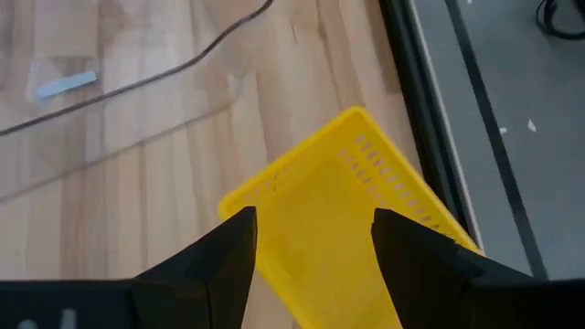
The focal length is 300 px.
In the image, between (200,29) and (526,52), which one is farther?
(526,52)

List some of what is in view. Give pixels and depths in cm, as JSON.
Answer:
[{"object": "yellow basket", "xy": [343, 228], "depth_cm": 22.9}]

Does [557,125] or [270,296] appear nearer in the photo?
[270,296]

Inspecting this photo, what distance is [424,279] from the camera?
0.07m

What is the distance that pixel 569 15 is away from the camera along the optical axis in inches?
59.19

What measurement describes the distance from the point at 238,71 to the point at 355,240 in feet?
0.55

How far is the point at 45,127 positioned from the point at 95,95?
0.04 m

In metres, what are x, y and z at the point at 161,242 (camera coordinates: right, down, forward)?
(-0.090, 0.053, 0.206)

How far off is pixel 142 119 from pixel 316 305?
0.19 meters

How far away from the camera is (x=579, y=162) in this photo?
1.23 m

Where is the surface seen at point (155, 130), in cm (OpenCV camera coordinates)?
(-10.1, -2.7, 22.3)

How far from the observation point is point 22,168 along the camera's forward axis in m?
0.20

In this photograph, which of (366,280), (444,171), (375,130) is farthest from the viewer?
(444,171)

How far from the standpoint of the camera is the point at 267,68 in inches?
10.03

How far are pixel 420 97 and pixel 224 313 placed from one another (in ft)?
0.80

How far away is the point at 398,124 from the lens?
10.46 inches

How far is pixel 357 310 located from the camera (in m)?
0.22

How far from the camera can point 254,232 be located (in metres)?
0.10
